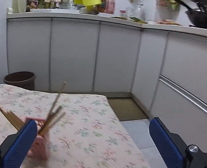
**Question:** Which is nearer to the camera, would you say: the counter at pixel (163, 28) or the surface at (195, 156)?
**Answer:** the surface at (195, 156)

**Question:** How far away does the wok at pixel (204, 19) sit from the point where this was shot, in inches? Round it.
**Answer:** 28 inches

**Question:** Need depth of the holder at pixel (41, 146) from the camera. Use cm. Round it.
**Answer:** 31 centimeters

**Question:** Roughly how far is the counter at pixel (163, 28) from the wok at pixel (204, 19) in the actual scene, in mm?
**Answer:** 331 millimeters

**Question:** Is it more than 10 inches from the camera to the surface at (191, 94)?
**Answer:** yep

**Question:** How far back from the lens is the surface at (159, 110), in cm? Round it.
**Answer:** 98 centimeters

